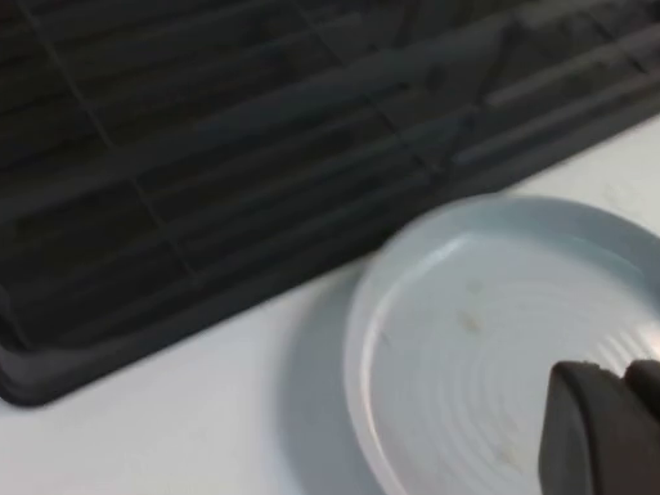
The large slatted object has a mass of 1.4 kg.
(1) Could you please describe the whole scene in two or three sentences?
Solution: A round, pale blue-grey dish that looks like a plate rests on a white surface, next to a large black object with slats like a rack. Dark gripper fingers are visible at the bottom right, in front of the dish.
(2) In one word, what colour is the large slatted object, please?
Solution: Black
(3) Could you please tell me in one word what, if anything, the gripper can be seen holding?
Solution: Nothing
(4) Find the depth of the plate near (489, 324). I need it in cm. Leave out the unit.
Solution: 36
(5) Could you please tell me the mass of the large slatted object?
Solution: 1.4 kg
